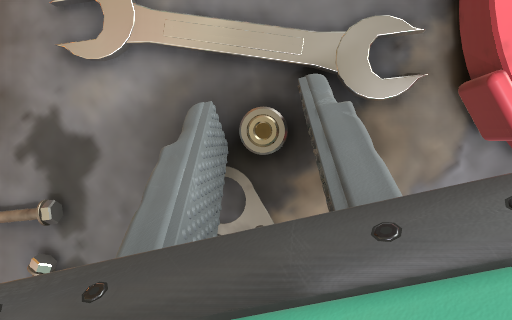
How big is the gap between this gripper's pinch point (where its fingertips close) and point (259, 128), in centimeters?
0.6

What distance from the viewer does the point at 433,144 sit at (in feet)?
0.61

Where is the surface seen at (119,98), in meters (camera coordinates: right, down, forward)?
(-0.064, -0.029, 0.201)

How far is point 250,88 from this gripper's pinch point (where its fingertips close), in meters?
0.02

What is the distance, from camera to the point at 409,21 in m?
0.18

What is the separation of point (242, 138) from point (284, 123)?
0.063 ft

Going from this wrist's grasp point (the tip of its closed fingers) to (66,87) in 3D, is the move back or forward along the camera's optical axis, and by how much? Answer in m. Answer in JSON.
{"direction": "forward", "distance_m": 0.019}

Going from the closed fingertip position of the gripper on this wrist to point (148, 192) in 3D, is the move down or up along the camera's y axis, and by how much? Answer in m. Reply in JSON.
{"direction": "down", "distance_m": 0.029}

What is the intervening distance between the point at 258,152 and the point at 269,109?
0.02 m

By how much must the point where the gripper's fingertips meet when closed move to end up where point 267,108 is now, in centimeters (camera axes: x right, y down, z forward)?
(0.3, -0.2, -0.2)

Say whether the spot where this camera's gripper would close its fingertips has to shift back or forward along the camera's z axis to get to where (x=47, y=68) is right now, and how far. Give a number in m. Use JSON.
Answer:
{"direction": "forward", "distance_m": 0.020}

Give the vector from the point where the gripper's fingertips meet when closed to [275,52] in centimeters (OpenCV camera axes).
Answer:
(0.6, -2.7, 0.1)

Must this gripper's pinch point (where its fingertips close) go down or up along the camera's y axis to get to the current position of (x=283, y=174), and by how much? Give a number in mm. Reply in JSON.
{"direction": "down", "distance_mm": 26}

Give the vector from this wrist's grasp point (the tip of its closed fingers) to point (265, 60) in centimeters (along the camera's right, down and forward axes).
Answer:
(0.2, -2.4, 0.5)

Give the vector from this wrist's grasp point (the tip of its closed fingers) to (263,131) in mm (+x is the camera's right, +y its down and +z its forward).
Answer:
(1, 7, 1)

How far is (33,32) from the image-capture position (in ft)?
0.67

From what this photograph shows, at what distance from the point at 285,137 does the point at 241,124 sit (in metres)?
0.02

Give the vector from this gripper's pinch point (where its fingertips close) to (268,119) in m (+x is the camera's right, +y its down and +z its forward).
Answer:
(0.003, 0.002, -0.002)

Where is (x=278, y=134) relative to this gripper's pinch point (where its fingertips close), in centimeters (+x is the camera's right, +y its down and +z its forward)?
(0.7, 0.9, -0.2)

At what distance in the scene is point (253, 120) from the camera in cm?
18.3
